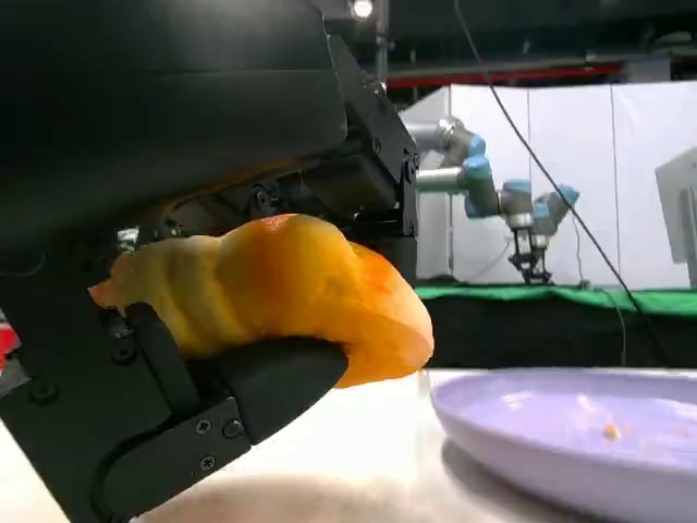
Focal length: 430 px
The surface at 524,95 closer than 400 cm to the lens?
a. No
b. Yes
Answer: b. Yes
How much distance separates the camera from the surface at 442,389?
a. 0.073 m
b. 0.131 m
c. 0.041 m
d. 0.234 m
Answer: d. 0.234 m
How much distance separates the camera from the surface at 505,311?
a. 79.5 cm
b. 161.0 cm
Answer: a. 79.5 cm
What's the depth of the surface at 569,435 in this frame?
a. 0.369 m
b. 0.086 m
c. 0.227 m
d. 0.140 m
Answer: c. 0.227 m
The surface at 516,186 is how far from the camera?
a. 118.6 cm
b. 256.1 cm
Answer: a. 118.6 cm
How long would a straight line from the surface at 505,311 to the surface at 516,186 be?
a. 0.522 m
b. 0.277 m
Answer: a. 0.522 m
